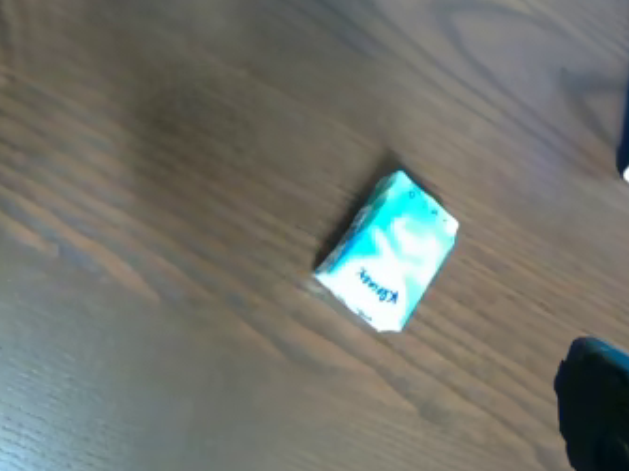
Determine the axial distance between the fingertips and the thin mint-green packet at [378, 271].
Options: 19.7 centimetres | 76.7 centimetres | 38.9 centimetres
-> 19.7 centimetres
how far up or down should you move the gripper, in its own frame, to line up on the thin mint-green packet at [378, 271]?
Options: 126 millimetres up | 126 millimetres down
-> 126 millimetres down
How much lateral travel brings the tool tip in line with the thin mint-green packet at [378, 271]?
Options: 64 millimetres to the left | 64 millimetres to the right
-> 64 millimetres to the right
